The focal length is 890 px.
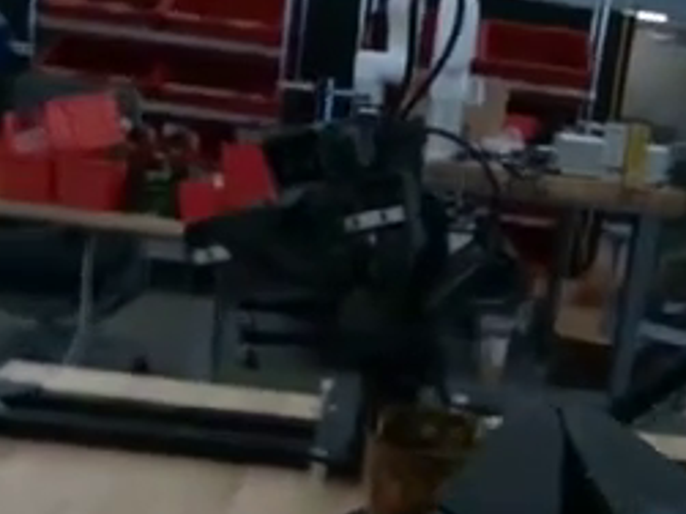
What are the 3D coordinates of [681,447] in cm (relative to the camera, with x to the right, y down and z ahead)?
(34.4, 19.3, 85.1)

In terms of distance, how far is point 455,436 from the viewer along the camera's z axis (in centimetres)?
59.9

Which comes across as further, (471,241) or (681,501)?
(471,241)

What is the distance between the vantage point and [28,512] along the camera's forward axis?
67.9 cm

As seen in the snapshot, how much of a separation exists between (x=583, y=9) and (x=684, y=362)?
4.100 metres

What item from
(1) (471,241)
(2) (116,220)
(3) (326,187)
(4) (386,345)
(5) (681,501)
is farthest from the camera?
(2) (116,220)

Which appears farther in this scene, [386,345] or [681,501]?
[386,345]

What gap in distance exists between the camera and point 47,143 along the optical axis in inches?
95.54

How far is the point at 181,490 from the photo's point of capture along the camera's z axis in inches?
28.54

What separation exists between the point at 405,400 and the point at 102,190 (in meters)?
1.754

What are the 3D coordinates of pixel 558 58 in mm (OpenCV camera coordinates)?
(992, -905, 3981)

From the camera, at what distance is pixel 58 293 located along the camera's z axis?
325.5cm

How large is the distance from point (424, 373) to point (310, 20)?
4071 mm

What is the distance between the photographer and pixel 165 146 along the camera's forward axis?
247.7cm

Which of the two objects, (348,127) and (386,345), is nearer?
(348,127)

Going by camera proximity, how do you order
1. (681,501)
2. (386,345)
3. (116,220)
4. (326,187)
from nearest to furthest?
(681,501)
(326,187)
(386,345)
(116,220)

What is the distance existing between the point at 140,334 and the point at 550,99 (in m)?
2.009

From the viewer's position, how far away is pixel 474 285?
0.849m

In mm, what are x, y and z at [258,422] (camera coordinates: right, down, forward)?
(-75, 154, 836)

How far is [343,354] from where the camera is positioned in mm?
758

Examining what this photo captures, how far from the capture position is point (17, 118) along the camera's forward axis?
8.157 feet

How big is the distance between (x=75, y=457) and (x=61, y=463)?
1.5 cm

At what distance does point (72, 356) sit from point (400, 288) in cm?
267.0
